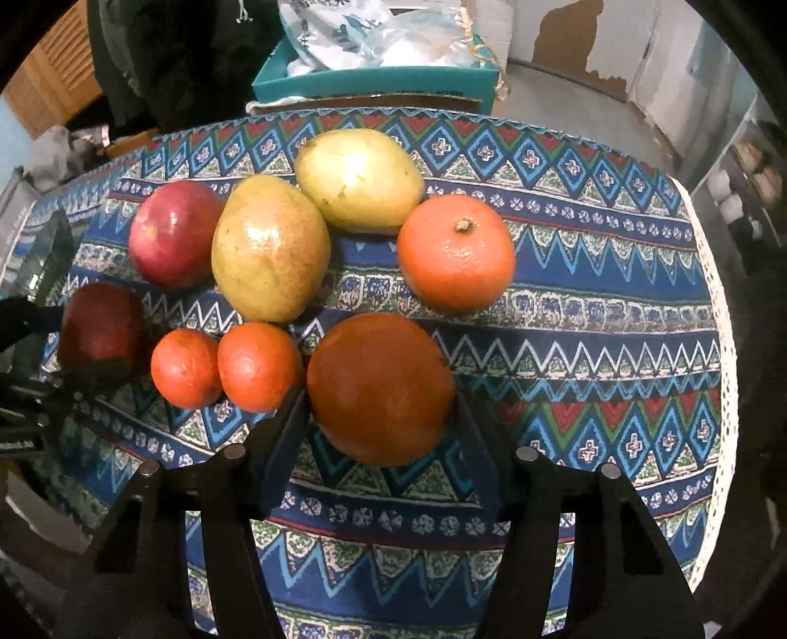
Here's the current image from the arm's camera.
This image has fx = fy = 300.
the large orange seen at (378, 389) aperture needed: 55 mm
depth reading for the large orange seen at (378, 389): 101 mm
